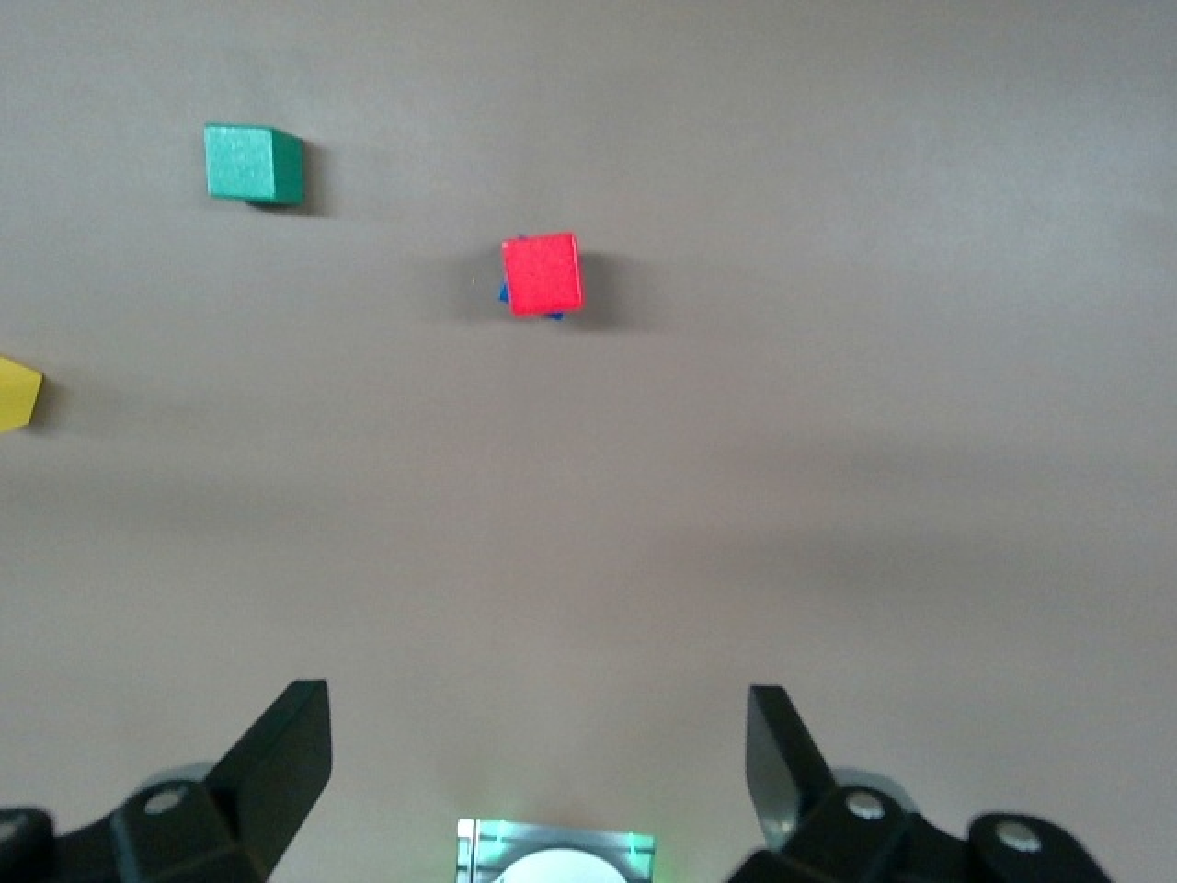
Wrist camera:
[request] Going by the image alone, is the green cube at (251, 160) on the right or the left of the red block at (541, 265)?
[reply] Left
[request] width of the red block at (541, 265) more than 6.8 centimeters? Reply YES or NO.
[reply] NO
